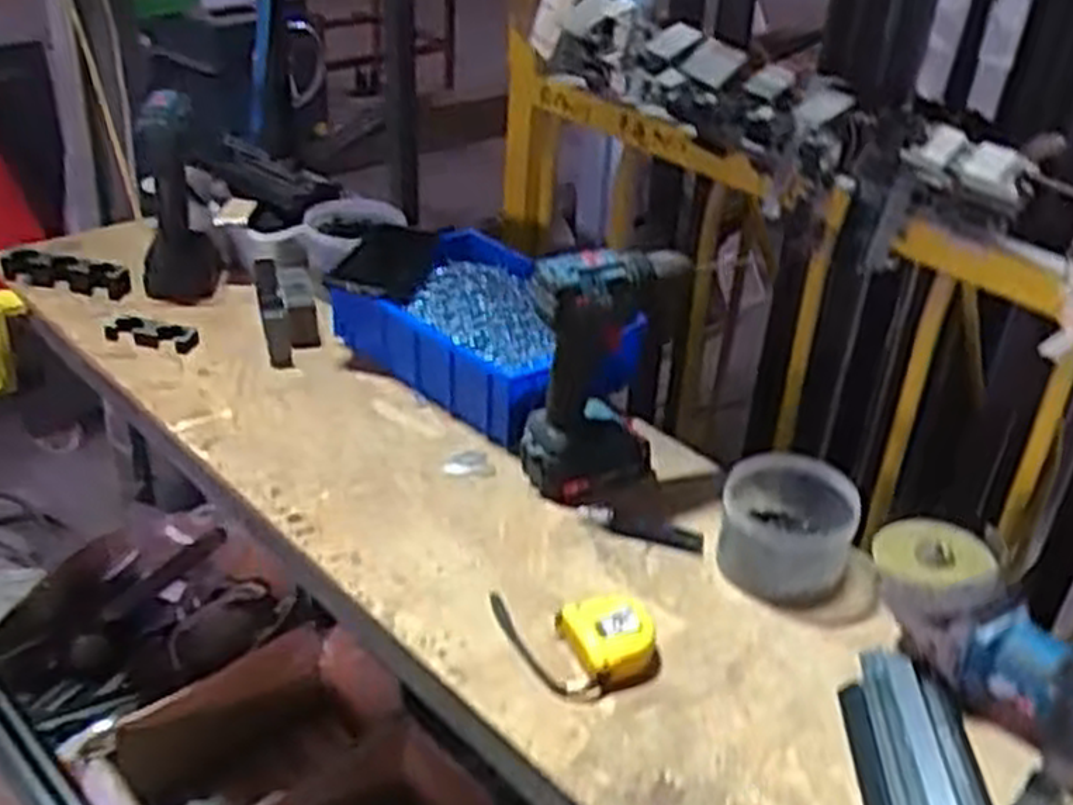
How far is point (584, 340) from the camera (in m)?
0.905
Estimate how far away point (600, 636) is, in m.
0.802
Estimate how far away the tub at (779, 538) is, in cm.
91.4
